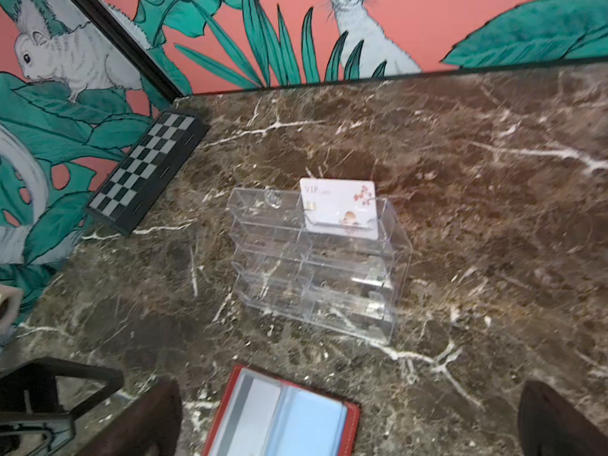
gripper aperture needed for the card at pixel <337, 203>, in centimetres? About 5.5 centimetres.
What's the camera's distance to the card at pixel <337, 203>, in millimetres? The camera is 362 millimetres from the card at pixel <337, 203>.
